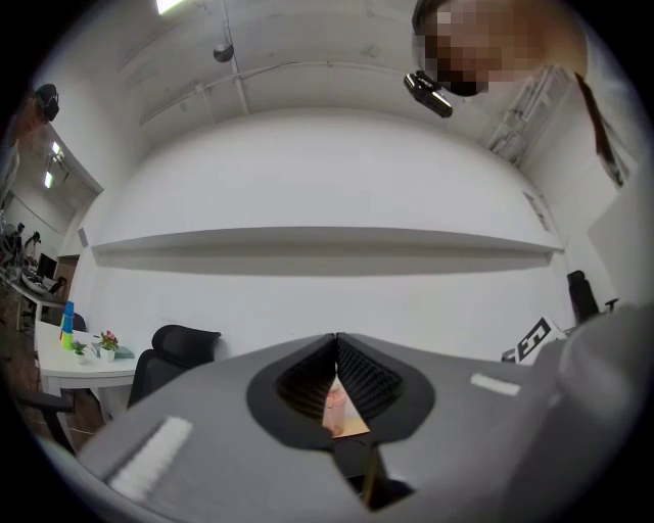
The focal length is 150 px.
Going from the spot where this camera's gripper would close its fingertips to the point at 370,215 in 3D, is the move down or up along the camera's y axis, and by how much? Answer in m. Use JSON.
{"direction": "up", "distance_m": 0.239}

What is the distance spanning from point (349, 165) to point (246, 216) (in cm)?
58.0

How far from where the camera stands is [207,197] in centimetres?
64.0

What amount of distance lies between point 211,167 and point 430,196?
4.324 feet

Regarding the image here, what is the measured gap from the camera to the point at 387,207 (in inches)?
24.78

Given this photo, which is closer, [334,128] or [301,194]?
[301,194]

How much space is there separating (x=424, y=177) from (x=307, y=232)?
0.762 meters

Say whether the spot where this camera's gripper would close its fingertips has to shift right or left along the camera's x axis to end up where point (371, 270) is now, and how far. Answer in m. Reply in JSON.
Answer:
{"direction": "right", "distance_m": 0.181}

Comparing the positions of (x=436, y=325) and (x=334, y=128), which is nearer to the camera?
(x=436, y=325)

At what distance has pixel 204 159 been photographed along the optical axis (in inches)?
31.52

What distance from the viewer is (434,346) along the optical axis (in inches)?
21.52

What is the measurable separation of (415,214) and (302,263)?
55.3 cm

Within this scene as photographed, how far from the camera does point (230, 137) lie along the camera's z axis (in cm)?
92.9

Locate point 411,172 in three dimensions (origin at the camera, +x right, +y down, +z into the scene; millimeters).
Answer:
(478, -514, 764)

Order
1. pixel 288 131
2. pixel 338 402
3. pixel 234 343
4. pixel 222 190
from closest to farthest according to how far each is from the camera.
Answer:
1. pixel 338 402
2. pixel 234 343
3. pixel 222 190
4. pixel 288 131

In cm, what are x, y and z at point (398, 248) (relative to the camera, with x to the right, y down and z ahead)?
(33.9, -5.6, 72.0)

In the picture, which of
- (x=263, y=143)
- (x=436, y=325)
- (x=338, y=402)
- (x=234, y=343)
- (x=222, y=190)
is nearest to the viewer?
(x=338, y=402)

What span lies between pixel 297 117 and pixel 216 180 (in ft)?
3.112

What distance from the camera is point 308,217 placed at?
1.939 ft

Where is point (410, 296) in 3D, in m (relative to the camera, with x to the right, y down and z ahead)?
(0.361, 0.164, 0.631)

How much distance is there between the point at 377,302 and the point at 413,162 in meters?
0.886

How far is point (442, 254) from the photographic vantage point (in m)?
0.718

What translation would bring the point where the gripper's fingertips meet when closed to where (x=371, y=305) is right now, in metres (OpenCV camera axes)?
(0.168, 0.138, 0.505)

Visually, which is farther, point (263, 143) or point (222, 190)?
point (263, 143)

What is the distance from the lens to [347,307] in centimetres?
61.1

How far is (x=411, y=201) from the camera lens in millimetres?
656

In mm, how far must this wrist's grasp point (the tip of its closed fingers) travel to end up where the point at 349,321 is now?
523
